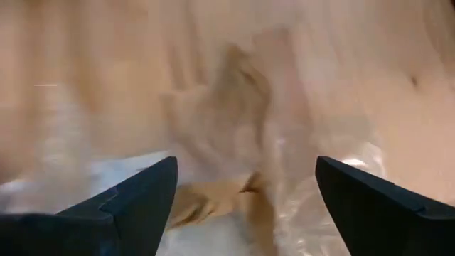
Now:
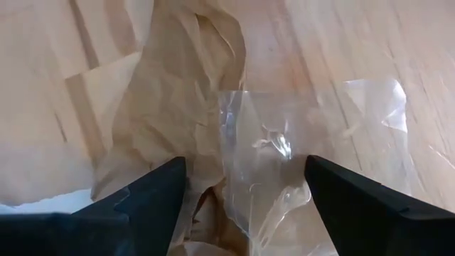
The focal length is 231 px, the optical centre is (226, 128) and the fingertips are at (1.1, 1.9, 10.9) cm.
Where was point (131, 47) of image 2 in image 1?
[201, 81]
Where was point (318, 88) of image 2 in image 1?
[315, 120]
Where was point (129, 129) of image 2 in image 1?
[191, 133]
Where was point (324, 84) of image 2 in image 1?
[319, 118]
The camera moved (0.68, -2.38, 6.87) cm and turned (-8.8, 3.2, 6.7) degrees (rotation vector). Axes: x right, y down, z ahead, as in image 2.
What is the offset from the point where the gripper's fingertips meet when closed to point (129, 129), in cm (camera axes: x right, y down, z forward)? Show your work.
Match in image 1: (191, 133)
Lens distortion: small
Without the rotation = (191, 133) rotated by (8.8, -3.2, -6.7) degrees = (176, 102)
Disparity in x = 176 - 129 = 47 px
Pixels from centre = 176 - 226 = -50 px
Depth = (focal length * move right - pixels from centre * move ahead) / disparity = (231 * 0.68 - (-50) * 6.87) / 47 = (157.08 - (-343.5)) / 47 = 500.58 / 47 = 10.7 cm
Right of the camera = (x - centre x) * depth / focal length = (129 - 226) * 10.7 / 231 = -4.5 cm
Down from the camera = (y - centre y) * depth / focal length = (129 - 128) * 10.7 / 231 = 0.0 cm
From the fingertips = (right, down, depth) - fingertips = (-4.5, 0.0, 10.7) - (1.1, 1.9, 10.9) = (-5.6, -1.9, -0.2) cm
Between the fingers? no
